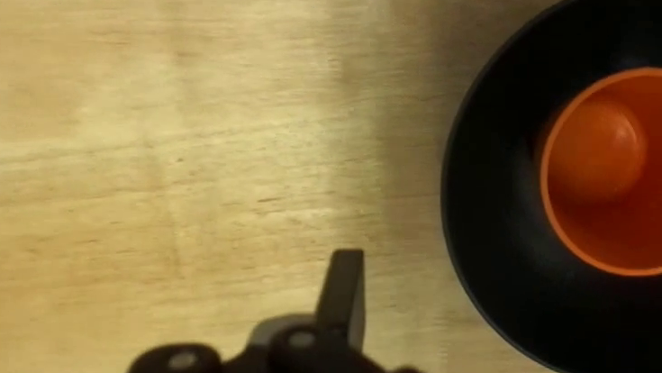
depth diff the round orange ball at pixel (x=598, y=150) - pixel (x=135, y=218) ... -48 millimetres
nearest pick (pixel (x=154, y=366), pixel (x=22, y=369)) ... pixel (x=154, y=366)
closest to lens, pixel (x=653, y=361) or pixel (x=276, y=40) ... pixel (x=653, y=361)
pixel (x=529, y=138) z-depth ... 306 millimetres
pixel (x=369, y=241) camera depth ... 339 millimetres
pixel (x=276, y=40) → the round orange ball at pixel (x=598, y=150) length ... 164 millimetres
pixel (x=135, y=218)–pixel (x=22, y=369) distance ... 107 millimetres
